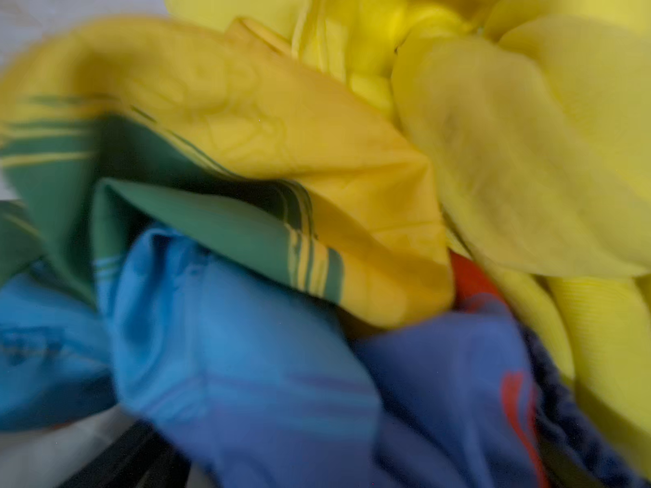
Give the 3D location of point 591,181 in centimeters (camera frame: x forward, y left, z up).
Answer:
(5.8, -5.8, 1.3)

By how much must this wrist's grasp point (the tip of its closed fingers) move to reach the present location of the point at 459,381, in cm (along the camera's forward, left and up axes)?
(-3.8, -2.7, 2.1)

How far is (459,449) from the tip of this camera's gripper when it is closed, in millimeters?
51

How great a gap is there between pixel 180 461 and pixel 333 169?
0.07 m

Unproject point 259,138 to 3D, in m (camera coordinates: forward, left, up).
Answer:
(0.065, 0.015, 0.024)

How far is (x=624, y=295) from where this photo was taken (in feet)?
0.26

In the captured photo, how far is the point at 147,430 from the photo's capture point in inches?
2.63

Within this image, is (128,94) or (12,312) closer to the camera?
(128,94)

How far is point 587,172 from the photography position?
0.06 m

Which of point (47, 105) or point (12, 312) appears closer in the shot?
point (47, 105)

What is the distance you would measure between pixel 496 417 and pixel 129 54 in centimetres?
10.1

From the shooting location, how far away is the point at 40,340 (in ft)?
0.27

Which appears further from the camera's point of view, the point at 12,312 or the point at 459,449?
the point at 12,312

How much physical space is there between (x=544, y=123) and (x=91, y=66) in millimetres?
96

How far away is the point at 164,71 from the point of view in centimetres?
5.5

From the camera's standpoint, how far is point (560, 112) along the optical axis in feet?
0.20

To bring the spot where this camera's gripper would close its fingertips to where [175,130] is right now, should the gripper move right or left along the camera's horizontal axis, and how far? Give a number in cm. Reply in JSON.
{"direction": "left", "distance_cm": 3.4}

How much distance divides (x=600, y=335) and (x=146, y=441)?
12.7cm

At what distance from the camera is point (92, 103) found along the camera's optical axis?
5.2 cm

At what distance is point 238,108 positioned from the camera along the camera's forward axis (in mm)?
63

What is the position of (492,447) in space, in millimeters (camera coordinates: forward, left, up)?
(56, -34, -39)

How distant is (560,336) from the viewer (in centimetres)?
8.5
